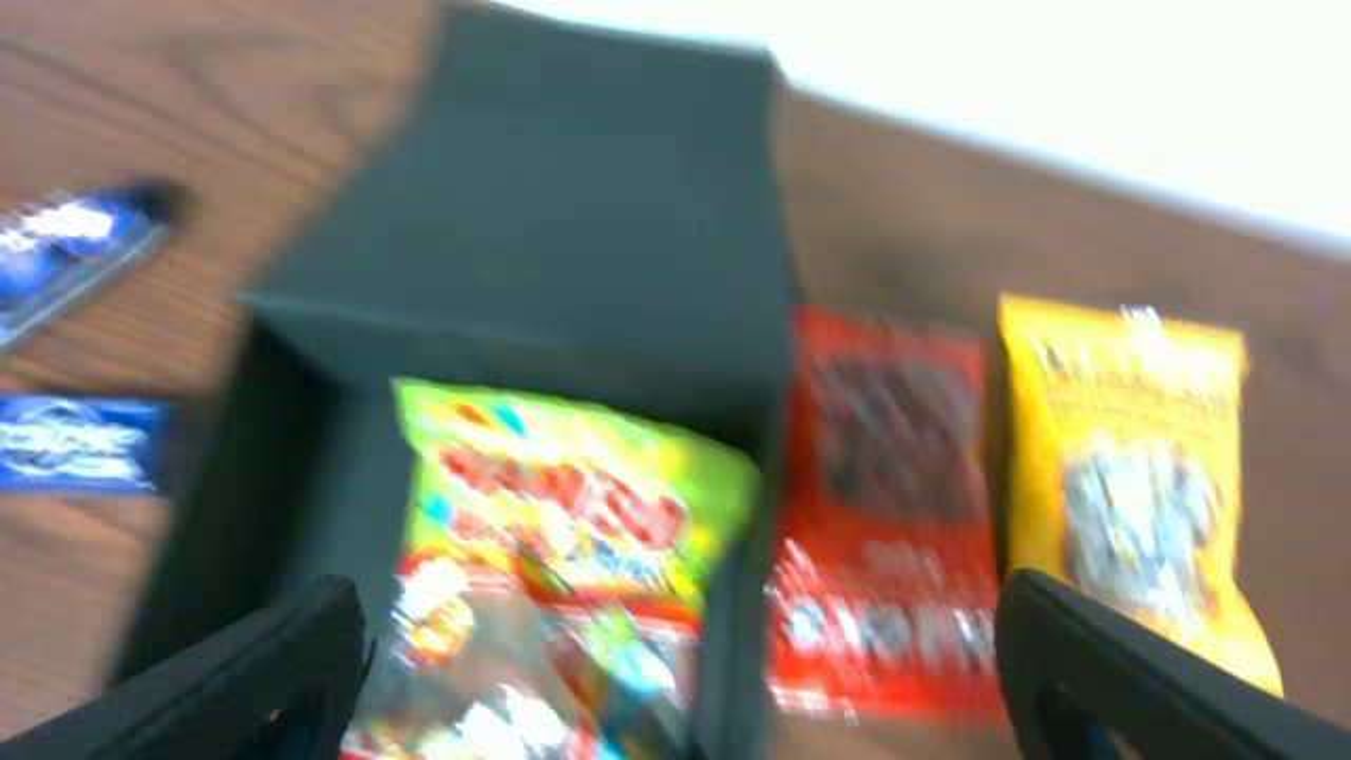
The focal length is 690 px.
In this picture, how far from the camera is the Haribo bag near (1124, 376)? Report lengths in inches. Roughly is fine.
Roughly 13 in.
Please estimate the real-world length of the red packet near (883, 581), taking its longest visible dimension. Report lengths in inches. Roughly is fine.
Roughly 6 in.
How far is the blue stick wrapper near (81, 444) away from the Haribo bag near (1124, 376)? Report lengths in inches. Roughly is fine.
Roughly 18 in.
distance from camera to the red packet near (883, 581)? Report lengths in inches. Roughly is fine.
Roughly 11 in.
